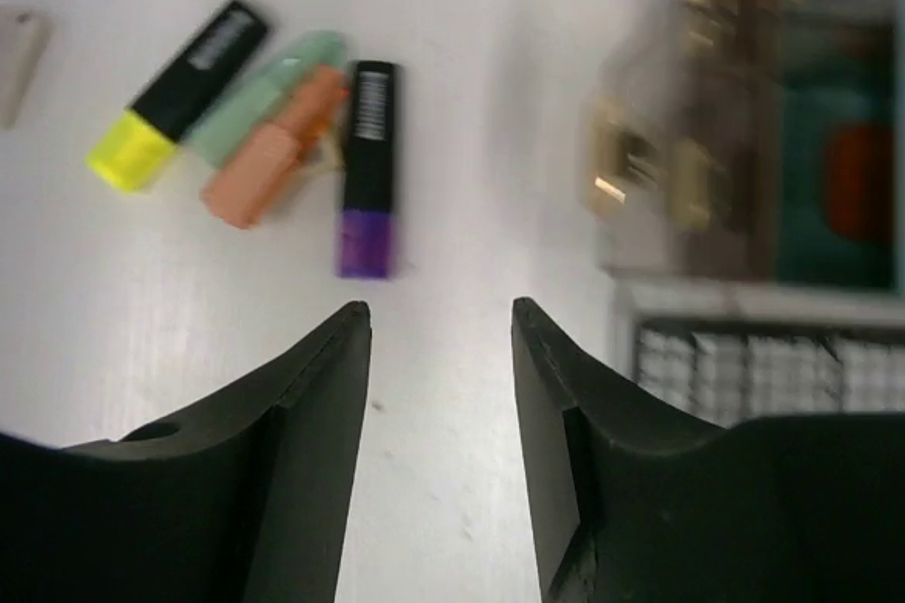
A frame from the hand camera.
Operator: Along the image's horizontal axis, which side of the jaws does the barcoded eraser fall on?
(1) right (2) left
Robot: (2) left
Operator: Would the fingertips move past the yellow cap @ (134,152) with the gripper advancing 3.4 in?
(1) Yes (2) No
Robot: (2) No
Operator: Hey, if someone wanted to slide the yellow cap @ (134,152) so it lines up with the gripper, would they push it right or left in the photo?
(1) left (2) right
Robot: (2) right
Operator: Ignoring horizontal offset, is the barcoded eraser down or up from the yellow cap @ (134,152) in the frame?
(1) down (2) up
Robot: (2) up
